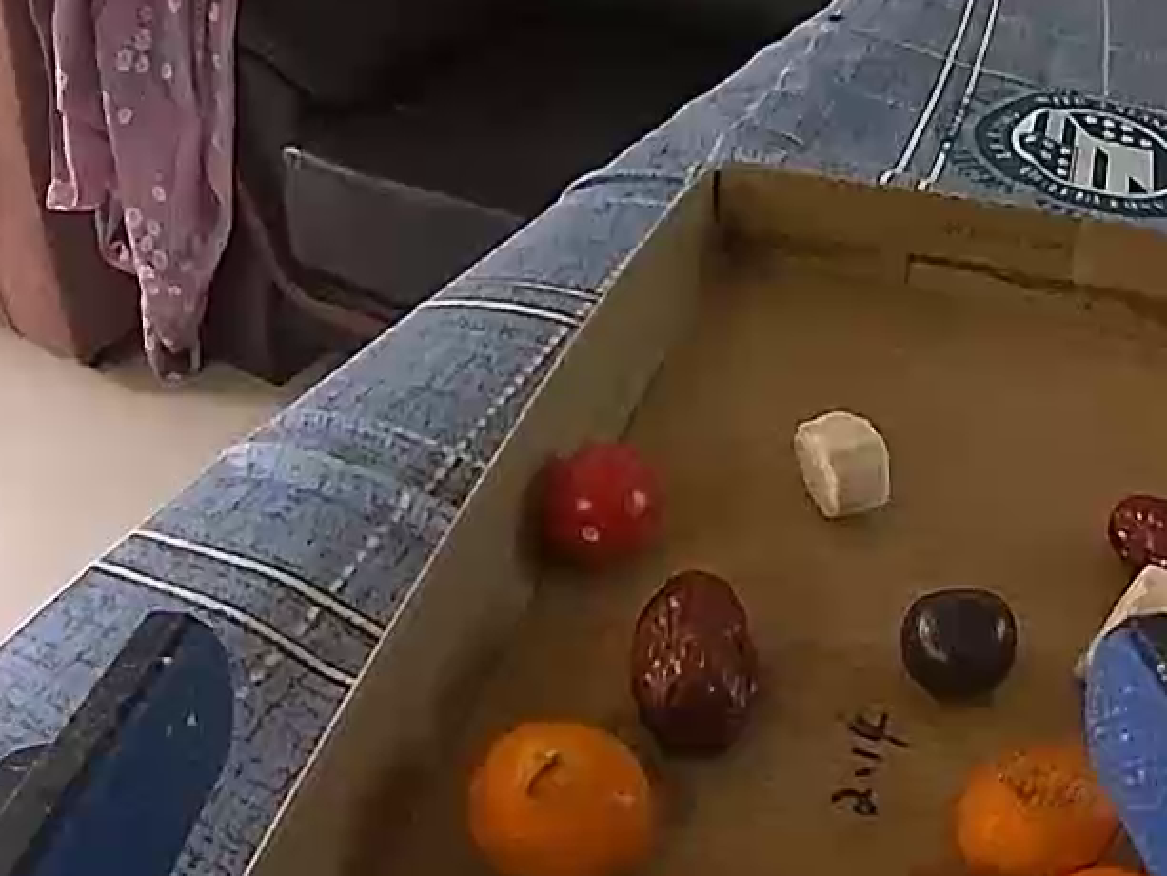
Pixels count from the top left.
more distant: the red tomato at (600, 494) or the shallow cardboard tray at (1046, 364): The shallow cardboard tray.
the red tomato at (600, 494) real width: 2.9 centimeters.
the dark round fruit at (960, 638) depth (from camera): 24.8 centimeters.
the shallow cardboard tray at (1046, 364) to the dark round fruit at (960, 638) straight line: 14.2 centimeters.
